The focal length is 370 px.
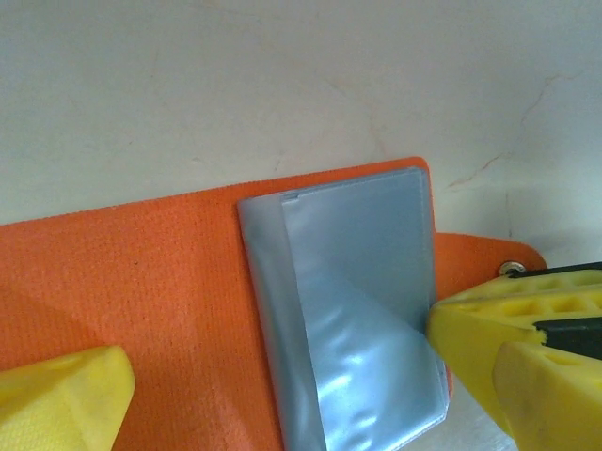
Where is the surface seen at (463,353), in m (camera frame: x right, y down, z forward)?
(0.052, 0.041, 0.118)

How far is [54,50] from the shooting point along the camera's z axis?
0.281 feet

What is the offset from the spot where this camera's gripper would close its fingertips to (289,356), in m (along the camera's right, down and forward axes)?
(-0.005, 0.005, 0.019)

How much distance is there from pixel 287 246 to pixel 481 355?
6.8cm

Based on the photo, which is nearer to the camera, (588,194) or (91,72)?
(91,72)

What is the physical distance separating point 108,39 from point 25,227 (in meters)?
0.049

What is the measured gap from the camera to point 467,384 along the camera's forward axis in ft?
0.382

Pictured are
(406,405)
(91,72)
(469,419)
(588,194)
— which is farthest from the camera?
(588,194)

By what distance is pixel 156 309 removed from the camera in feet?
0.321

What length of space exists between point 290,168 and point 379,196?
3.3 centimetres

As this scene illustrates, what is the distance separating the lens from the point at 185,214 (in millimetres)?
100

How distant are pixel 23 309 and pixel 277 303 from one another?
0.063m

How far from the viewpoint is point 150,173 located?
9.6 centimetres

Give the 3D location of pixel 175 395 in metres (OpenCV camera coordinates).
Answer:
(-0.035, 0.047, 0.101)

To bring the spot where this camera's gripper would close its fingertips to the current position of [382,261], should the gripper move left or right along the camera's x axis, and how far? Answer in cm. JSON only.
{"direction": "right", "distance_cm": 2.6}

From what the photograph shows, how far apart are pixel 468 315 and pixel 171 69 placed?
11.4cm

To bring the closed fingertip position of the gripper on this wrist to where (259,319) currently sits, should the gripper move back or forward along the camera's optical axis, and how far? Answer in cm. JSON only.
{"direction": "forward", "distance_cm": 1.8}

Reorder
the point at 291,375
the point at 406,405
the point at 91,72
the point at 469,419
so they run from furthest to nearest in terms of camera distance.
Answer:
the point at 469,419, the point at 406,405, the point at 291,375, the point at 91,72

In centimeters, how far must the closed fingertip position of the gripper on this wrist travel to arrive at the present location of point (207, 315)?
3.2

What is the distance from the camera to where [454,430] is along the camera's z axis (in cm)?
15.4

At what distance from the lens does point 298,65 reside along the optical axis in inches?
4.50

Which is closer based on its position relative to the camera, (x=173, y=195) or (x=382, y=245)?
(x=173, y=195)

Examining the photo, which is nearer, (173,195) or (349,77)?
(173,195)

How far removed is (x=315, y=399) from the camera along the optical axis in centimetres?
11.7

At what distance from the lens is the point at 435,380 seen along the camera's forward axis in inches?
5.63

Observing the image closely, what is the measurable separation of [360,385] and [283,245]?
5.7cm

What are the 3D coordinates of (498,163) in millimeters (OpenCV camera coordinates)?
(85, -27, 159)
